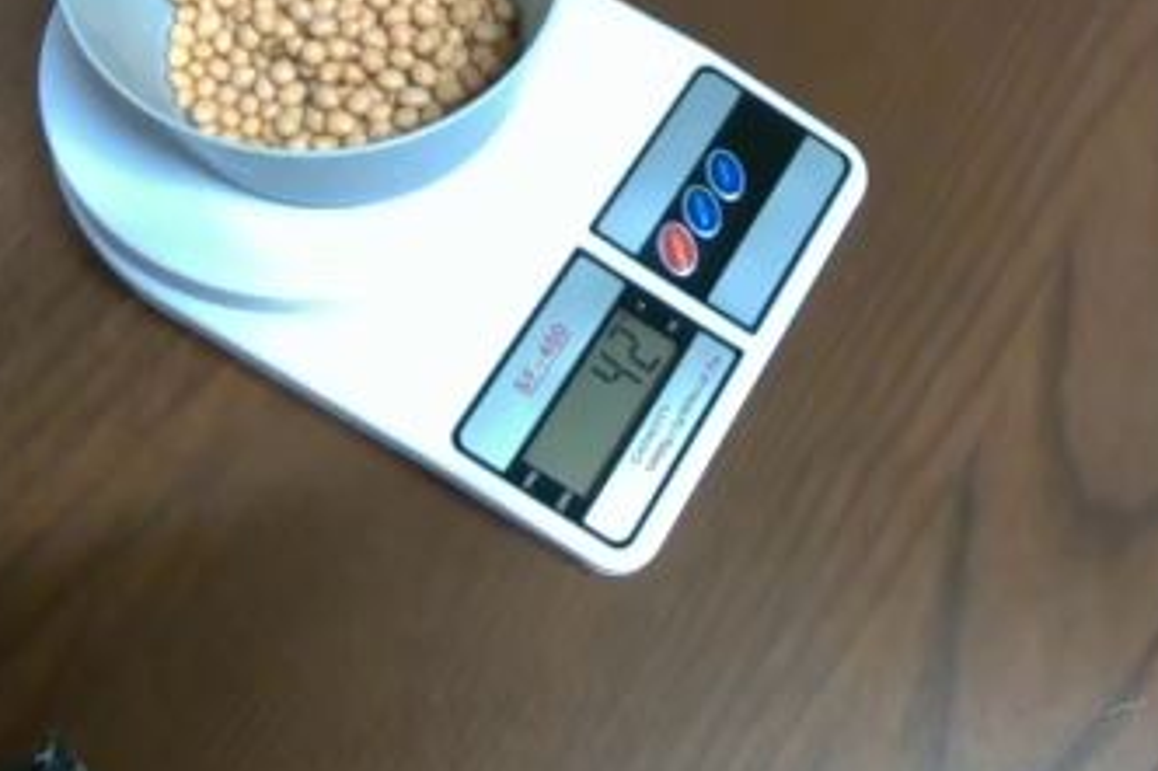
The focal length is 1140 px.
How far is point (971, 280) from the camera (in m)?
0.355
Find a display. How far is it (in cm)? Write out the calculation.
Location: (626, 364)
Opposite edges: (552, 480), (649, 327)
Size in the image = sqrt((649 - 552)**2 + (480 - 327)**2) = 181 px
True size ~ 5.1 cm
Distance from the camera = focal length * true size / size in the image = 1140 * 5.1 / 181 = 32.1 cm
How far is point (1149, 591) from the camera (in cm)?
32.9
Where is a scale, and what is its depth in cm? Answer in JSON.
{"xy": [531, 312], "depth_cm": 31.1}
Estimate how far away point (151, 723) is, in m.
0.287
